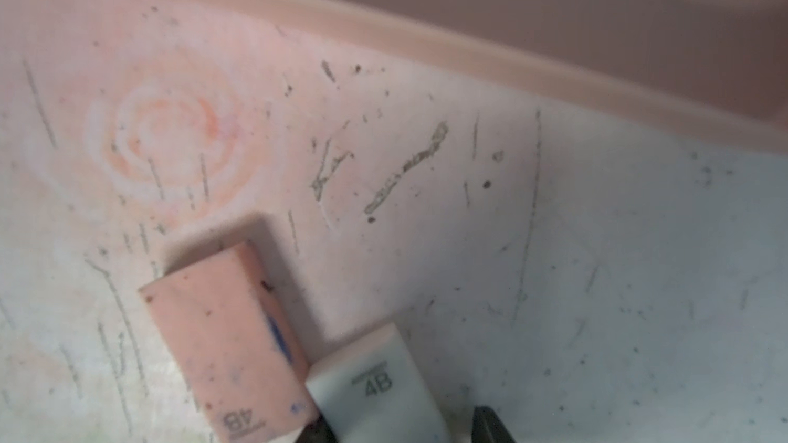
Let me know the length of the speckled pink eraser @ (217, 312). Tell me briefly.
Looks like 0.044 metres.
